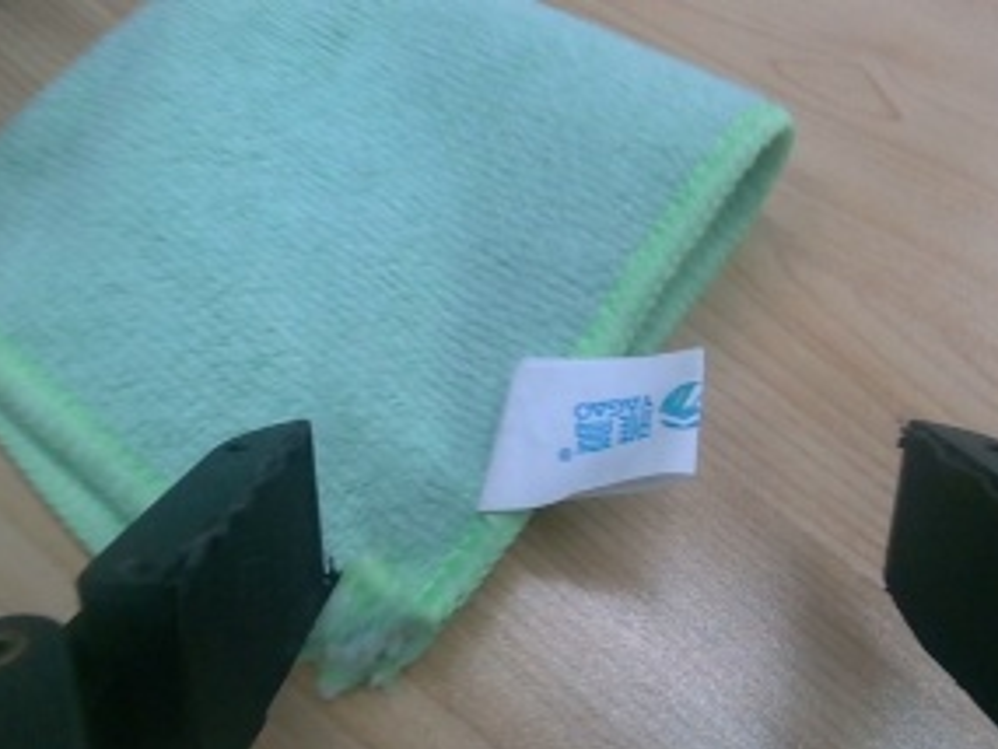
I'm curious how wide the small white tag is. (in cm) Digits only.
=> 1.8
